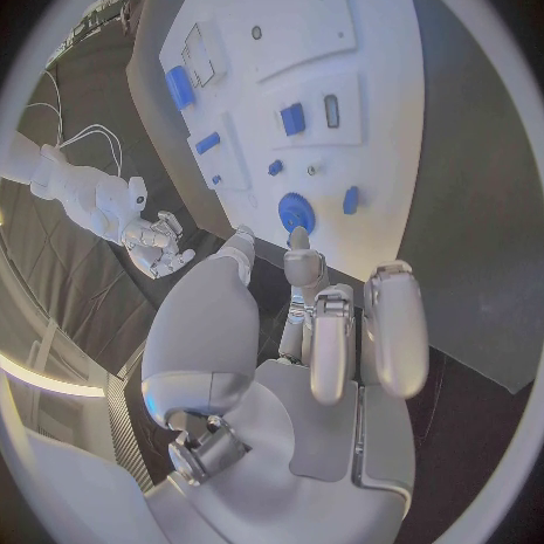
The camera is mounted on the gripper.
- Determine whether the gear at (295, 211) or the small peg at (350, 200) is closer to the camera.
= small peg
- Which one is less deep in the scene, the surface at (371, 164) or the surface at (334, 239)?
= surface at (371, 164)
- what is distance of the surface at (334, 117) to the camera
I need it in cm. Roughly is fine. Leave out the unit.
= 11
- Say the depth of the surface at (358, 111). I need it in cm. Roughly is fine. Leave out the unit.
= 9
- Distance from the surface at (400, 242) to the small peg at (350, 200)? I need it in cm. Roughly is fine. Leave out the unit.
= 7
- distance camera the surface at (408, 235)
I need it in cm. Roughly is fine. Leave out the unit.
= 13
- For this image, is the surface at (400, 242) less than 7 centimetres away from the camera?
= no
